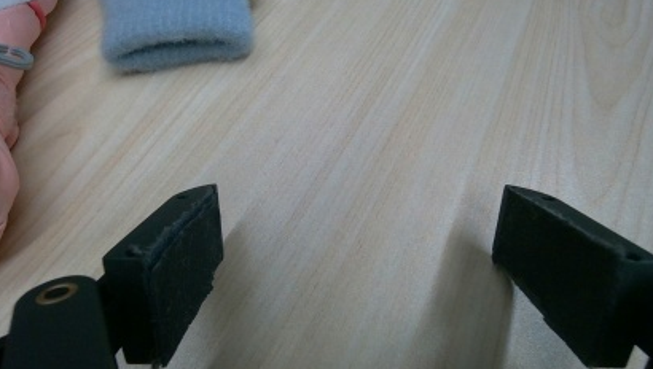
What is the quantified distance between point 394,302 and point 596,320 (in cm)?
4.7

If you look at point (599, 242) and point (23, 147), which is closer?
point (599, 242)

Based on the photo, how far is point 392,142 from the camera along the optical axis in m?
0.122

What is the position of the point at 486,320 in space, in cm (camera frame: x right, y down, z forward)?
(4.4, 3.8, 9.5)

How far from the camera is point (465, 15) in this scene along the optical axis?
15.4 centimetres

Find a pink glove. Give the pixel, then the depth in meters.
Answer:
[3, 151], 0.100 meters

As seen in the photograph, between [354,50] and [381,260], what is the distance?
0.292 feet

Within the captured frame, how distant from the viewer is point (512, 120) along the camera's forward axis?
0.127 metres

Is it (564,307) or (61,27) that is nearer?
(564,307)

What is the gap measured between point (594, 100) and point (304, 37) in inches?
4.63

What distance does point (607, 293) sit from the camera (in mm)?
60

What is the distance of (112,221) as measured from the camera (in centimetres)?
10.9

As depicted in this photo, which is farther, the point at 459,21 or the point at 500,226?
the point at 459,21

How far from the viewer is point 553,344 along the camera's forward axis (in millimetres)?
92

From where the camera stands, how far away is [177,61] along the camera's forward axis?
137mm

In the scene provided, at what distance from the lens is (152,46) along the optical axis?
13.1cm

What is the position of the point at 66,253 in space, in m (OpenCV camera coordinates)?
(-0.079, 0.021, 0.104)

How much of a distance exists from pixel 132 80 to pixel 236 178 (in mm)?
64
